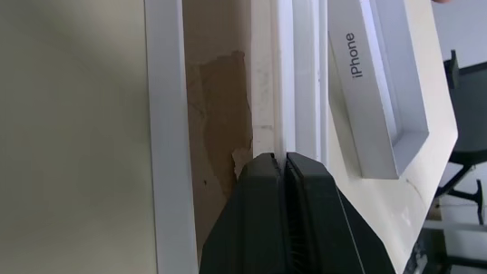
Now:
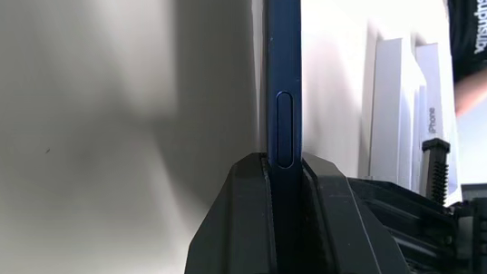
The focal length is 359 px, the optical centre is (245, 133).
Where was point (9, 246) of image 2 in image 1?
out of view
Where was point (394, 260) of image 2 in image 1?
on the gripper
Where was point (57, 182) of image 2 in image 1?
out of view
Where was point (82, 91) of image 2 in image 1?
out of view
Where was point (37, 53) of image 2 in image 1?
out of view
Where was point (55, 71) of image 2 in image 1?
out of view
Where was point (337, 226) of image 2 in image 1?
on the gripper
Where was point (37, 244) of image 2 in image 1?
out of view
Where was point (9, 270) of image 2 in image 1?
out of view
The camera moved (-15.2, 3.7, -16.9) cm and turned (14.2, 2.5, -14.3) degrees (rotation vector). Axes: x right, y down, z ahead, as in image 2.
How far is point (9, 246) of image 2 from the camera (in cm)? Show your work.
Match in image 1: out of view, so can't triangulate
Depth by eye: about 7.7 cm
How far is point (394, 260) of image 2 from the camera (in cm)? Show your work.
Match in image 1: it moves with the camera, so can't triangulate
Depth by eye: about 6.1 cm
